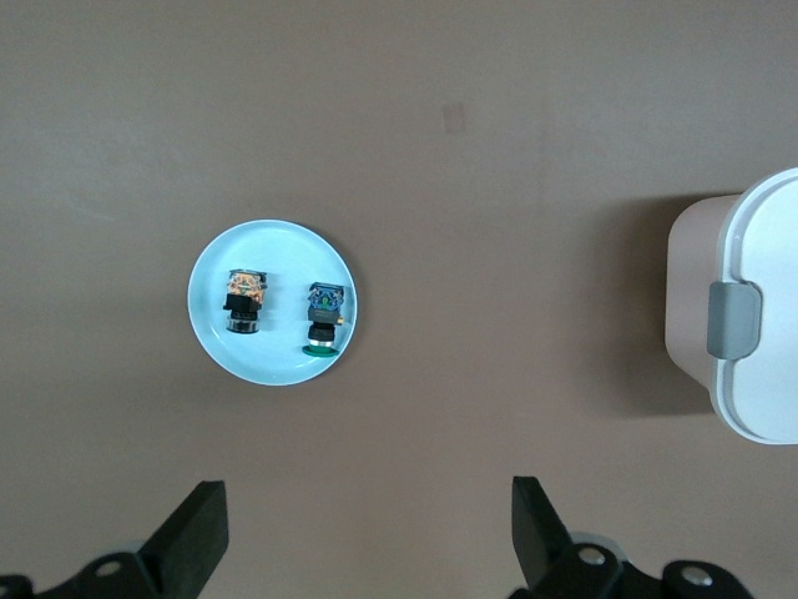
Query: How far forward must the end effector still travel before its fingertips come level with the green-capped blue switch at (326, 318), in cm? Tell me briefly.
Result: About 35.2 centimetres.
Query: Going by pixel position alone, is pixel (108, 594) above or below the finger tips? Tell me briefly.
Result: In the picture, pixel (108, 594) is below the finger tips.
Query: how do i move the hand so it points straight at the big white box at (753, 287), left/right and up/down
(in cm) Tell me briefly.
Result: You'd go 29.4 centimetres right and 5.6 centimetres up.
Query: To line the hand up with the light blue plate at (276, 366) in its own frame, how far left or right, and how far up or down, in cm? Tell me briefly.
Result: You'd move 13.5 centimetres left and 4.2 centimetres down.
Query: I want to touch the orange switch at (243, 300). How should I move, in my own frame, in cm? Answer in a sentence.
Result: The fingertips need to go 15.8 centimetres left, 3.7 centimetres up and 34.9 centimetres forward.
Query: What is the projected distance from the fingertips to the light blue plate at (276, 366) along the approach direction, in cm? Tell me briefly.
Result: About 38.5 centimetres along the axis.
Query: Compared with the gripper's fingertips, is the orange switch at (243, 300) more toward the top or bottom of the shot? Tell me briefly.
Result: The orange switch at (243, 300) is closer to the top edge than the gripper's fingertips.
